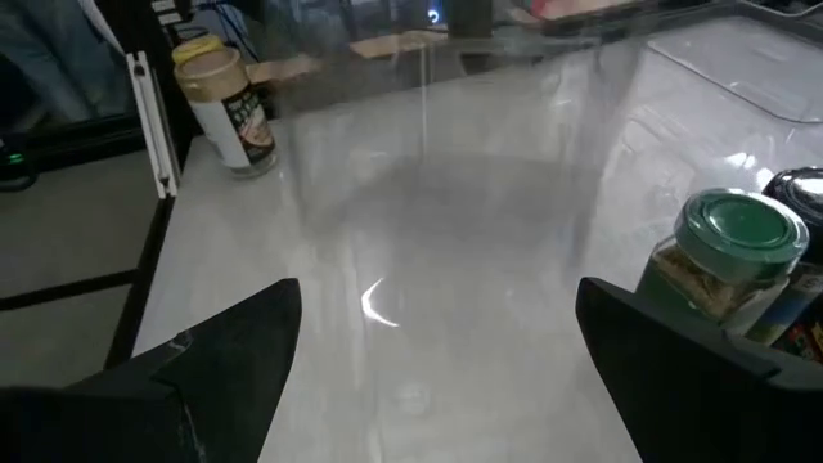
The approach depth from the fingertips to the tan-lidded jar near [212, 79] is about 288 millimetres.
The approach depth from the fingertips to the green-lidded jar near [718, 268] is about 65 millimetres.
The approach depth from the fingertips to the green lid is about 66 millimetres.
For the TCP to aim directly at the tan-lidded jar near [212, 79], the required in-plane correction is 181 millimetres to the left and 53 millimetres up.
Laterally, the green lid lies away from the gripper tips by 128 millimetres to the right.
The side offset from the fingertips to the green-lidded jar near [718, 268] works out to 122 millimetres to the right.
